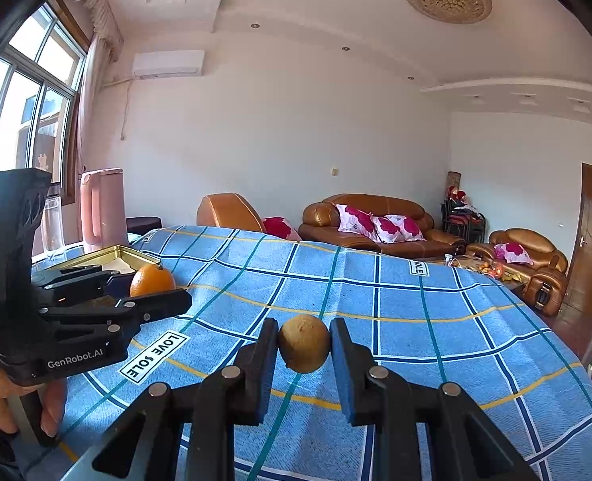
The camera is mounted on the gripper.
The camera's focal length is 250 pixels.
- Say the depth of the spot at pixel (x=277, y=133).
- 2600 mm
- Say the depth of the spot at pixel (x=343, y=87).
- 2724 mm
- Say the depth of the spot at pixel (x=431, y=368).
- 213 mm
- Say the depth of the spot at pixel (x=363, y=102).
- 2878 mm
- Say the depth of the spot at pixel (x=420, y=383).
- 195 mm
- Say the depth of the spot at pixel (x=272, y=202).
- 2782 mm
